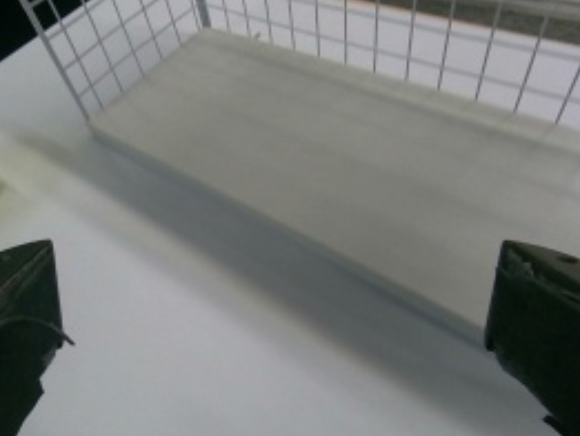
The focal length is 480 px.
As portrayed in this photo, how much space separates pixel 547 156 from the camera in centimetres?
30.7

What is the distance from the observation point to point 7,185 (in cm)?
37.1

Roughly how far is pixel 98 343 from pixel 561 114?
33.1 cm

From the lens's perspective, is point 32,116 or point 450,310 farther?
point 32,116

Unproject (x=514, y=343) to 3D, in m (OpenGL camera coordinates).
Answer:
(0.039, -0.022, -0.088)

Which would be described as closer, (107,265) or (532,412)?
(532,412)

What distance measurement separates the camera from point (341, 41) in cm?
40.5

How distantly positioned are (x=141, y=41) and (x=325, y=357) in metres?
0.367

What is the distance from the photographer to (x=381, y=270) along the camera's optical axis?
0.883ft

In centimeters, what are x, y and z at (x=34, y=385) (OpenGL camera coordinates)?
(-4.3, -2.8, -7.5)

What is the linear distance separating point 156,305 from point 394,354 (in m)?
0.140

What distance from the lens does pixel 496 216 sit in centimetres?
28.3

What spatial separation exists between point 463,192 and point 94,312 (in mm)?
235

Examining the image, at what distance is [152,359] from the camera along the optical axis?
0.878 ft

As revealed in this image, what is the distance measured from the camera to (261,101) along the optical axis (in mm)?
371

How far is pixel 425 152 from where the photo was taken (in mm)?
319

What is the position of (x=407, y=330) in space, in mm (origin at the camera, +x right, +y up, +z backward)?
(61, -60, -264)

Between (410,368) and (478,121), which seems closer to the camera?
(410,368)

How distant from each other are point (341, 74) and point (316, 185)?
0.373 ft

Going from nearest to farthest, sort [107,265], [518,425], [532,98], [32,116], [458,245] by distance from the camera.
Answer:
[518,425]
[458,245]
[107,265]
[532,98]
[32,116]

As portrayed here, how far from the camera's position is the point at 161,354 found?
269 mm

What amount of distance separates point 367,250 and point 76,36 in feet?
1.349

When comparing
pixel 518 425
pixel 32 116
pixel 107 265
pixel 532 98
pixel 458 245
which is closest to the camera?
pixel 518 425
